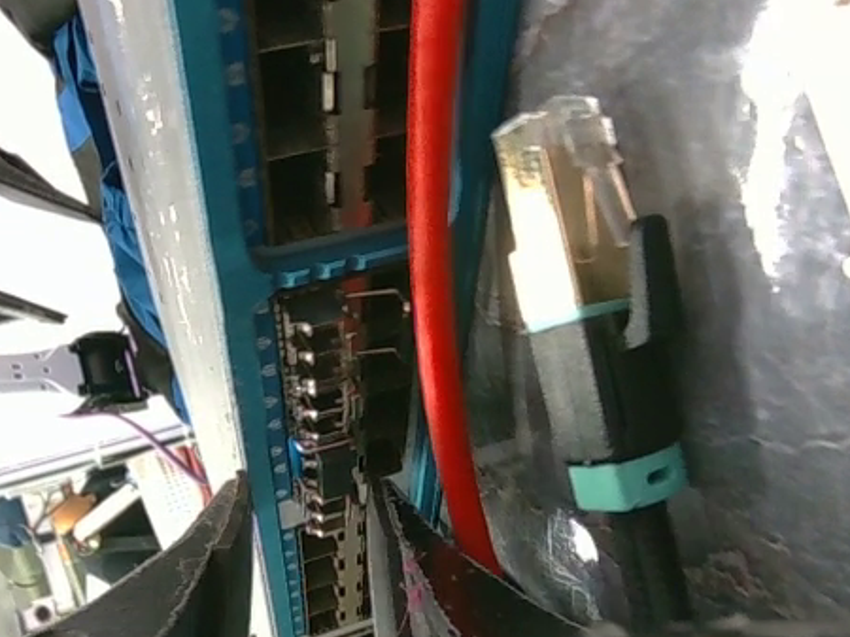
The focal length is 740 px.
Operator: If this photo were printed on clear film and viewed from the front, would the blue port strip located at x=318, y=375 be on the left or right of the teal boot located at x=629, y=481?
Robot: left
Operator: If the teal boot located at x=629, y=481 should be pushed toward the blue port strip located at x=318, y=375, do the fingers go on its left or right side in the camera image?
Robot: right
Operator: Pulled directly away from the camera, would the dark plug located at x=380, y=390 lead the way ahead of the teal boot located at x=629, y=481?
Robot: yes
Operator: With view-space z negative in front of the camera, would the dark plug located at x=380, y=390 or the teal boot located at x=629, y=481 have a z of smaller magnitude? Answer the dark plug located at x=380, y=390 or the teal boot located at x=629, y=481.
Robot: the teal boot
